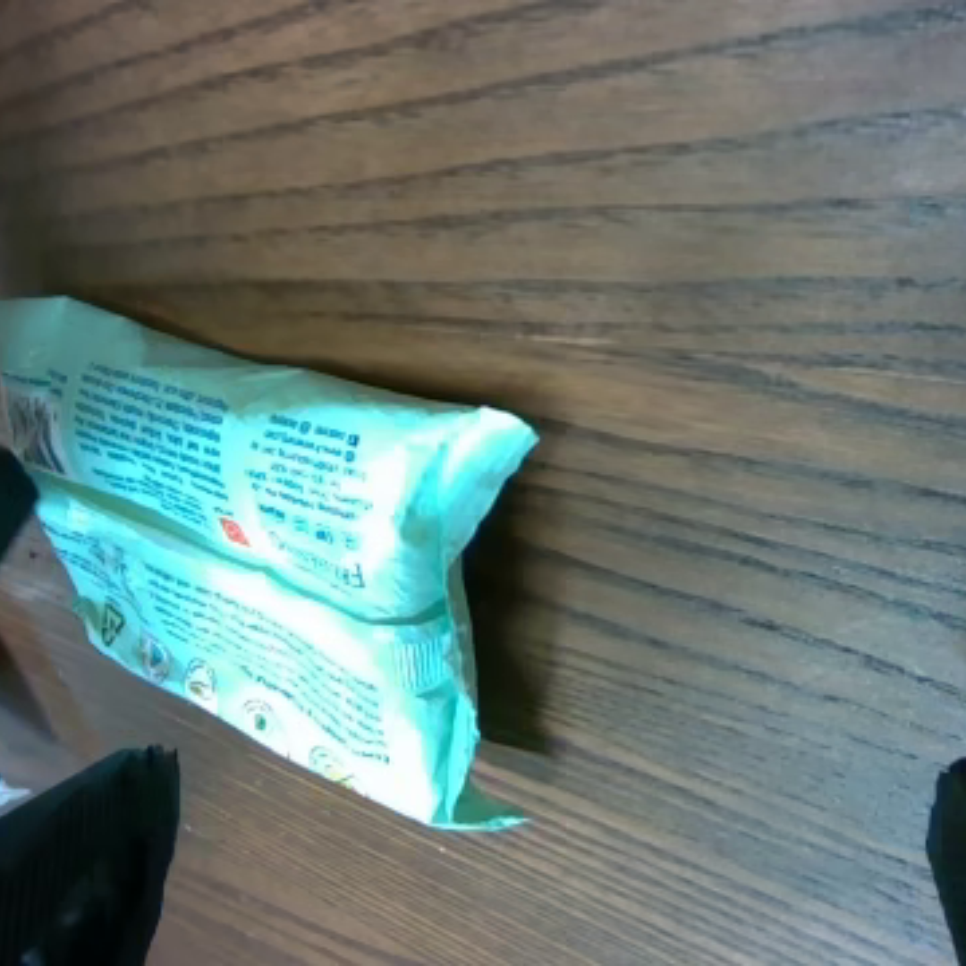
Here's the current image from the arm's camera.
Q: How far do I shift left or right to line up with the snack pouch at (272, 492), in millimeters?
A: left 42 mm
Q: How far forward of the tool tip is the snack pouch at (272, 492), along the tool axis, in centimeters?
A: 4.2 cm
